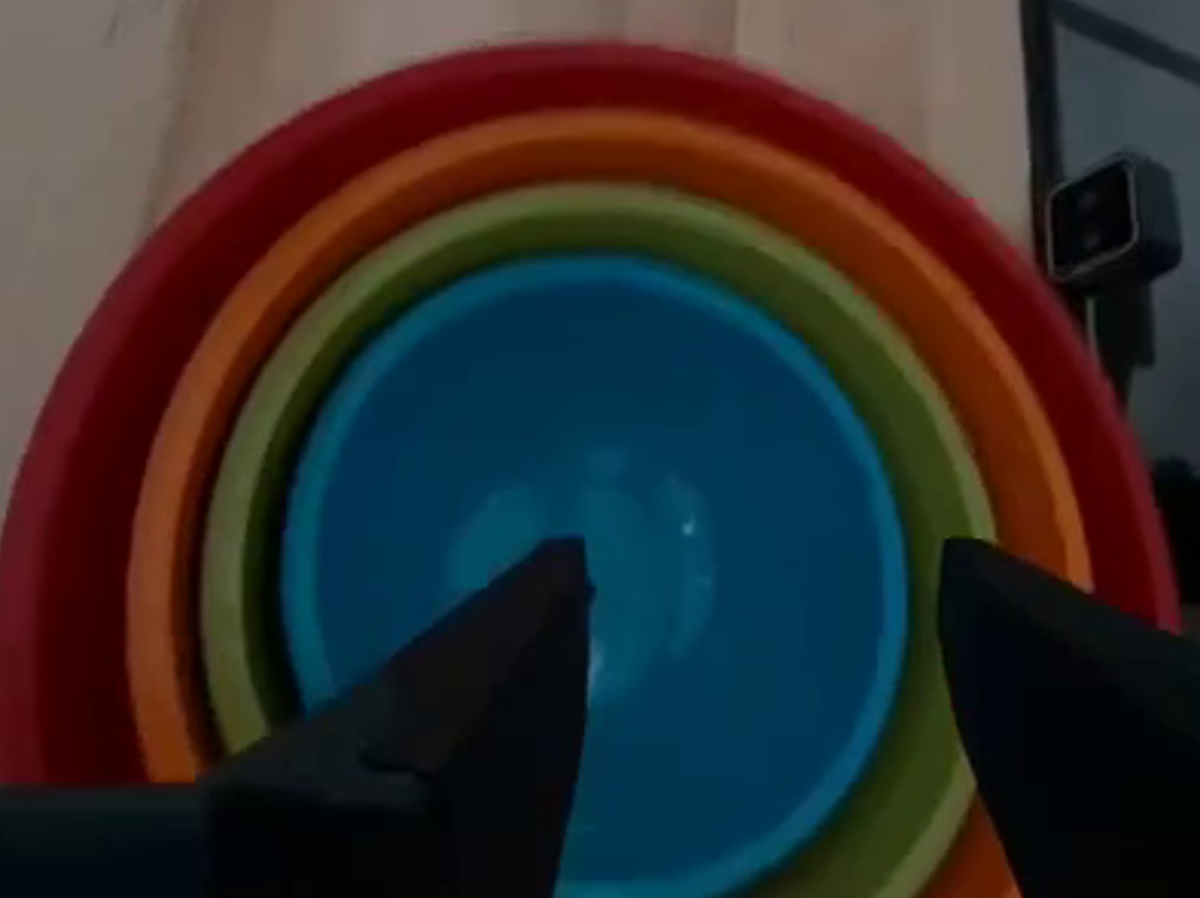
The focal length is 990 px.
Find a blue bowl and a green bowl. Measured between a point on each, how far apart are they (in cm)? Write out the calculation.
Blue bowl: at (583, 400), depth: about 26.6 cm
Green bowl: at (836, 896), depth: about 21.7 cm
Difference across the image: about 12.6 cm
Depth difference = 26.6 - 21.7 = 4.9 cm
Total distance = sqrt(difference across the image^2 + depth difference^2) = sqrt(12.6^2 + 4.9^2) = 13.5 cm
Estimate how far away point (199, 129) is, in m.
0.29
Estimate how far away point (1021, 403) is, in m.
0.25
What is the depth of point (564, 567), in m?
0.10
